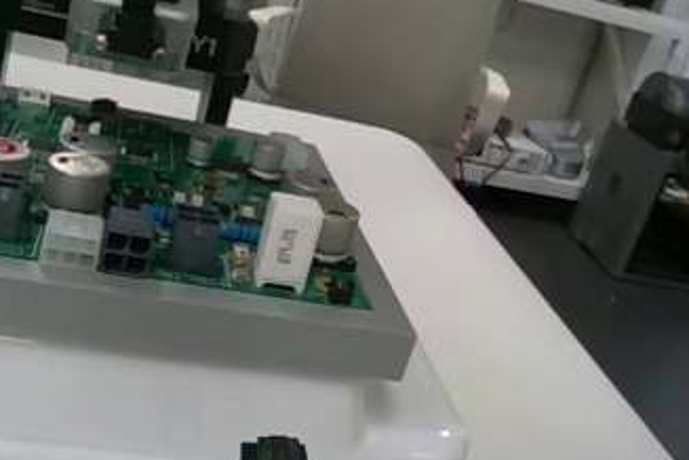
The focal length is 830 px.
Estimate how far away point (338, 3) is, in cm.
200.0
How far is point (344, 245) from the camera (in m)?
0.26
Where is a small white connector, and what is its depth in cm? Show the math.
Position in the image: (64, 235)
Opposite edges: (45, 235), (99, 243)
Apparent span = √((99 − 45)² + (243 − 235)²) = 55 px
Actual span ≈ 1.4 cm
Distance = focal length × actual span ÷ apparent span = 830 × 1.4 ÷ 55 = 21.1 cm
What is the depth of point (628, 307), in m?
2.59
